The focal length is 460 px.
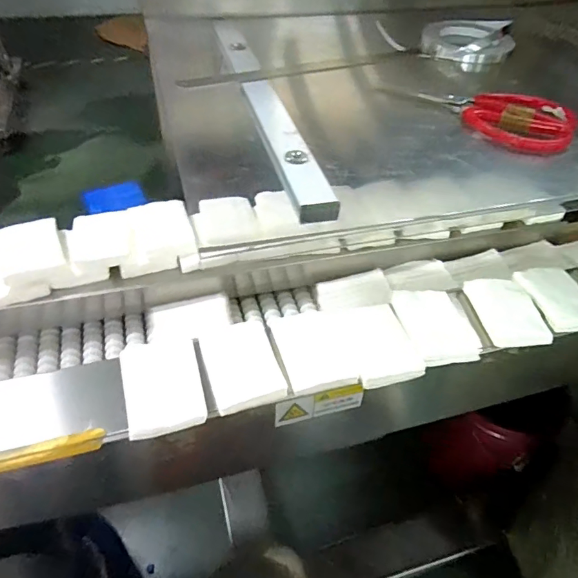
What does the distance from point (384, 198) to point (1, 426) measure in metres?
0.61

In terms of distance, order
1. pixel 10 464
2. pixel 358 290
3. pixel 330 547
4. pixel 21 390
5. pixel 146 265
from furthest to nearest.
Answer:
pixel 330 547 > pixel 358 290 > pixel 146 265 > pixel 21 390 > pixel 10 464

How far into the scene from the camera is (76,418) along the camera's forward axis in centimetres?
54.1

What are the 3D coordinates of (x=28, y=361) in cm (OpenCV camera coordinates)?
(-33.1, 9.2, 58.4)

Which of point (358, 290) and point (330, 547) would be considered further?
point (330, 547)

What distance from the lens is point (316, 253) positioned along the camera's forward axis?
651 mm

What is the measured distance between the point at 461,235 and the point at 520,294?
151 millimetres

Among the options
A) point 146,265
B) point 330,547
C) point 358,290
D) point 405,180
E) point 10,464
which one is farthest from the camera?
point 330,547

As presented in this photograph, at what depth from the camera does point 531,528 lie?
1147 millimetres

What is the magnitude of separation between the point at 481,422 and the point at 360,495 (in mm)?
420

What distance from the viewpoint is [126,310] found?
0.65 metres

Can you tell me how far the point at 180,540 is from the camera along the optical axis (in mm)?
1240

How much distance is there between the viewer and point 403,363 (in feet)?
1.64

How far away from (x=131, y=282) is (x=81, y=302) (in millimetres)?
98

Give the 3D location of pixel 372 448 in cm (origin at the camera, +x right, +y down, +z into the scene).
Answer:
(25.1, 47.9, 137.6)

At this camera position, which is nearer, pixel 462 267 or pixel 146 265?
pixel 146 265

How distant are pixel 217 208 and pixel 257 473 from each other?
84.5 cm

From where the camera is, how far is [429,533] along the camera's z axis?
4.259 feet

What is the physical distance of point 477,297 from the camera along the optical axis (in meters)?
0.59

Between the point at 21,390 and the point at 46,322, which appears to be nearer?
the point at 21,390

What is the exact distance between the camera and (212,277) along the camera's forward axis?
64.4cm

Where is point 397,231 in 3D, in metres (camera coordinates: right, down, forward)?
(0.156, -0.083, 0.661)

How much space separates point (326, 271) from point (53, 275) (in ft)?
1.23
